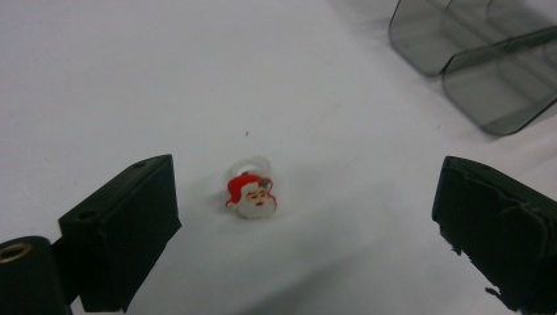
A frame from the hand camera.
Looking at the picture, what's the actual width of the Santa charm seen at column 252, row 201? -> ~1.9 centimeters
